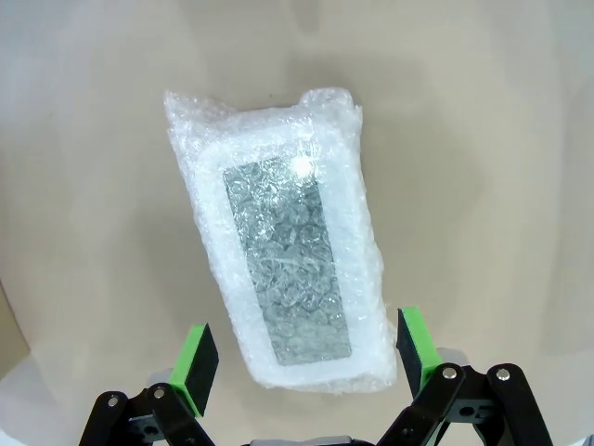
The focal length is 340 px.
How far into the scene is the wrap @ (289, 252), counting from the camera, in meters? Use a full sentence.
Seen from the camera, the wrap @ (289, 252) lies at a depth of 0.154 m.
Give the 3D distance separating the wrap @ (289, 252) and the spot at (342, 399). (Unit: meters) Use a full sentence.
Between the wrap @ (289, 252) and the spot at (342, 399), the distance is 0.159 m.
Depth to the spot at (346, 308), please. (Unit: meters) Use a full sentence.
The spot at (346, 308) sits 0.161 m from the camera.
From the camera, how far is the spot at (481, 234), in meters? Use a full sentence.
The distance between the camera and the spot at (481, 234) comes out to 0.201 m.
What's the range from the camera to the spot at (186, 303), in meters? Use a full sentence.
From the viewpoint of this photo, the spot at (186, 303) is 0.226 m away.
